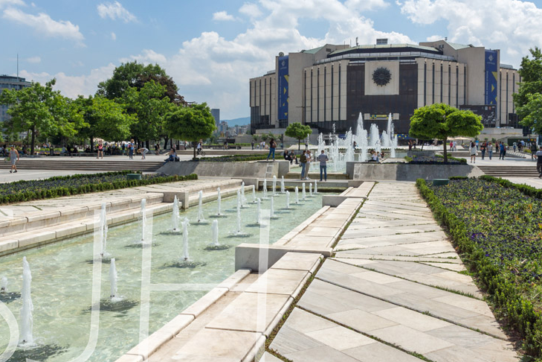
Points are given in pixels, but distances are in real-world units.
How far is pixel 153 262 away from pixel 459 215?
235 inches

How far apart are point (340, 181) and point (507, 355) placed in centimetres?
1919

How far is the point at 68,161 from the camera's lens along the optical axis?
3646cm

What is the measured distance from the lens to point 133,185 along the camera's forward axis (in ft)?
57.6

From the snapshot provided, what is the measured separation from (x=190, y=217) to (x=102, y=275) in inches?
236

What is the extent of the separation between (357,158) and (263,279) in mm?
37380

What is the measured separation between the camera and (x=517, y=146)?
53269mm

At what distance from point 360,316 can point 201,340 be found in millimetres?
1554

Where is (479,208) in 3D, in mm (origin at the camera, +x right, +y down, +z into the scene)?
(4544, 608, 10471)

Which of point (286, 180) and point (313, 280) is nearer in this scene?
point (313, 280)

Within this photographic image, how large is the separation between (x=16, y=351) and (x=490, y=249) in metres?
5.73

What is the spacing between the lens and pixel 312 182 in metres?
22.3

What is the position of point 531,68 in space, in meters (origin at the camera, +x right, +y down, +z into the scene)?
(24.79, -10.71, 46.33)

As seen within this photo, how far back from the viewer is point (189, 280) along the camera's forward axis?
7.00 meters

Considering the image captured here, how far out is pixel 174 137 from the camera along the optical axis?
28467mm

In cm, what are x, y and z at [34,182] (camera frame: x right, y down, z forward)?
(-772, 7, 1580)

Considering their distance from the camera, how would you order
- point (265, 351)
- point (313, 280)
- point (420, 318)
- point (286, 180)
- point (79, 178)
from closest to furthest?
point (265, 351) < point (420, 318) < point (313, 280) < point (79, 178) < point (286, 180)

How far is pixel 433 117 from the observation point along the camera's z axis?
990 inches

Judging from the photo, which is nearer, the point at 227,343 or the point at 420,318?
the point at 227,343

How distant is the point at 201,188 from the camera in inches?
670

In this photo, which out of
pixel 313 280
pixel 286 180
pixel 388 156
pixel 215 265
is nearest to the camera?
pixel 313 280

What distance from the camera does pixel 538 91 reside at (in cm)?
4458

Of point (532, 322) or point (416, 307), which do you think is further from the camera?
point (416, 307)
